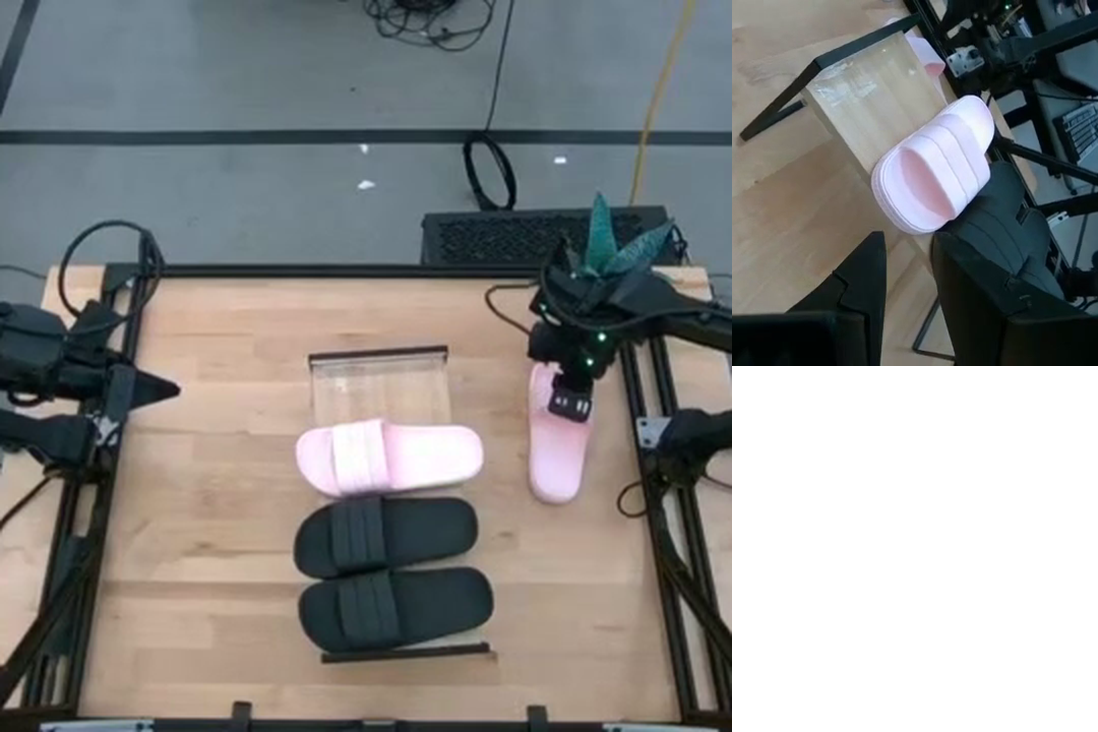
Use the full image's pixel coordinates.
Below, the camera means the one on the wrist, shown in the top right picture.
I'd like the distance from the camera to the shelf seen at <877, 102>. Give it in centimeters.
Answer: 36.5 cm
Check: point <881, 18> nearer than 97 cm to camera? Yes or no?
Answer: yes
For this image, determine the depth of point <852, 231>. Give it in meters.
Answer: 0.474 m
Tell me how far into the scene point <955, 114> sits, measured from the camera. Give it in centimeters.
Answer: 37.5 cm
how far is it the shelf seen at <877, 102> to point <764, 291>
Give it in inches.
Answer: 9.9 in
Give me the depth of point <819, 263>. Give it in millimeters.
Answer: 420 mm
